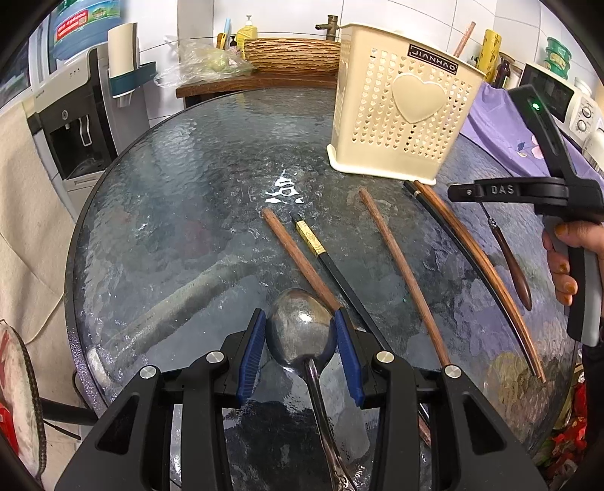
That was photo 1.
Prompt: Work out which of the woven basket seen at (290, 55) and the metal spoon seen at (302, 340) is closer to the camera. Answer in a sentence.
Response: In the comparison between the woven basket seen at (290, 55) and the metal spoon seen at (302, 340), the closer to the camera is the metal spoon.

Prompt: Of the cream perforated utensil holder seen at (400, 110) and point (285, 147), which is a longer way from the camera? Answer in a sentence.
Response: Of the cream perforated utensil holder seen at (400, 110) and point (285, 147), the one sitting further away is point (285, 147).

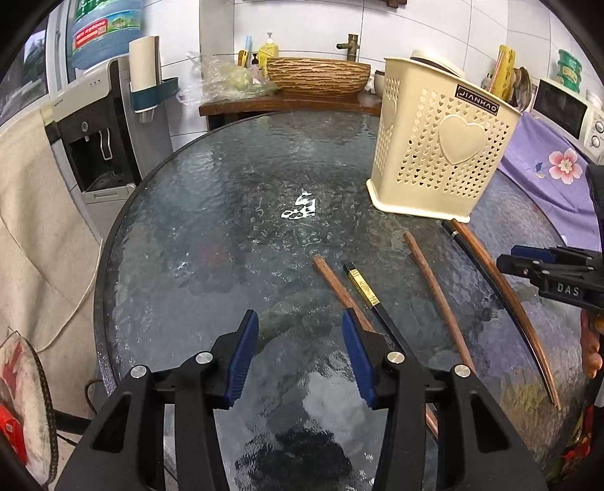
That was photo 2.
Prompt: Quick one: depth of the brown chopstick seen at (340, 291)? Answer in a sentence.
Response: From where the picture was taken, the brown chopstick seen at (340, 291) is about 16.0 centimetres away.

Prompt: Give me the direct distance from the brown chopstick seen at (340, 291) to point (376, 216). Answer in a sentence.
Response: The actual distance between the brown chopstick seen at (340, 291) and point (376, 216) is close to 10.5 centimetres.

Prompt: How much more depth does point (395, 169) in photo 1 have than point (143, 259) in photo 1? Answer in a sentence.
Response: From the camera, point (395, 169) in photo 1 is more distant than point (143, 259) in photo 1 by 7.9 centimetres.

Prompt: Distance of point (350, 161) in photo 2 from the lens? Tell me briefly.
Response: Point (350, 161) in photo 2 is at a depth of 30.9 centimetres.

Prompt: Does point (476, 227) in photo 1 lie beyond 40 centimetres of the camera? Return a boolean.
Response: False

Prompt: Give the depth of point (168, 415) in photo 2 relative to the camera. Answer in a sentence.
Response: In camera coordinates, point (168, 415) in photo 2 has a depth of 9.9 centimetres.

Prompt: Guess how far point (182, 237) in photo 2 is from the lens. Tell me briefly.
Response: Point (182, 237) in photo 2 sits 19.8 centimetres from the camera.

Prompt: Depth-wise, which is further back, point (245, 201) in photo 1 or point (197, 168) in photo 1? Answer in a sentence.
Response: Of point (245, 201) in photo 1 and point (197, 168) in photo 1, the more remote from the camera is point (197, 168) in photo 1.

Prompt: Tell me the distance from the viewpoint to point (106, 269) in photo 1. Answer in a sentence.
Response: Measured from the camera, point (106, 269) in photo 1 is 14.0 centimetres away.

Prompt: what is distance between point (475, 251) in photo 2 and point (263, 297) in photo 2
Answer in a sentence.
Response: Point (475, 251) in photo 2 and point (263, 297) in photo 2 are 21.7 centimetres apart.

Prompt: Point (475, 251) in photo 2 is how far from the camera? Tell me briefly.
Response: The scene depth at point (475, 251) in photo 2 is 19.7 centimetres.

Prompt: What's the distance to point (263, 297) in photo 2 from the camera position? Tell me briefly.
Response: The scene depth at point (263, 297) in photo 2 is 16.1 centimetres.

